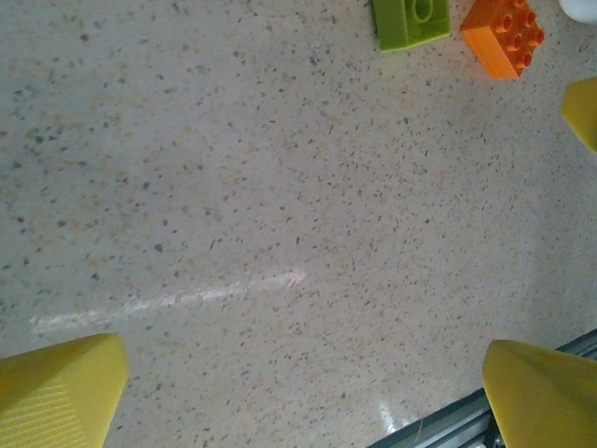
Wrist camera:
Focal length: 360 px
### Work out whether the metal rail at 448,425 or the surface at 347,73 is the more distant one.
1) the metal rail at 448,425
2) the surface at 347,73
1

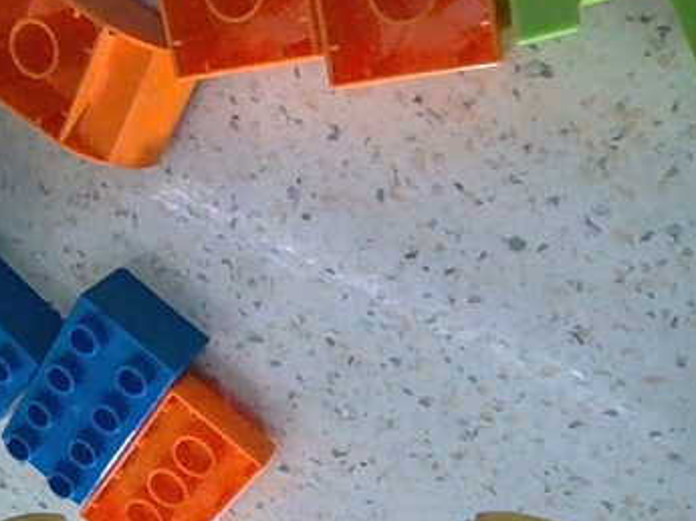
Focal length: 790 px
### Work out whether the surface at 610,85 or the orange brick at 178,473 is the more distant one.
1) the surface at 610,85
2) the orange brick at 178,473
2

